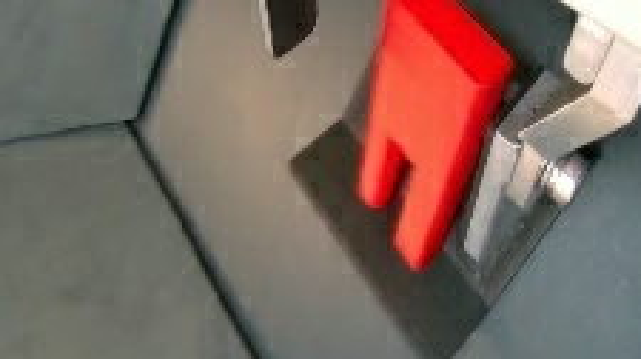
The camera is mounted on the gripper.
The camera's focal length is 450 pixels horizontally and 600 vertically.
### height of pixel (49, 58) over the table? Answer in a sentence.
It's 5.5 centimeters up.

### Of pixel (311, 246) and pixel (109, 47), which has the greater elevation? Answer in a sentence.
It's pixel (109, 47).

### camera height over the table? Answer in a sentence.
The camera is at 23.1 centimeters.

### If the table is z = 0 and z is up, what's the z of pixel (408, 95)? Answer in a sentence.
Its height is 6.6 centimeters.

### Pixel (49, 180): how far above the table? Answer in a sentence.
Its height is 5.5 centimeters.

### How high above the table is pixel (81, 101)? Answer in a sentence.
Its height is 3.5 centimeters.

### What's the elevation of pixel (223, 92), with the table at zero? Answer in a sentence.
Its height is 0.0 centimeters.

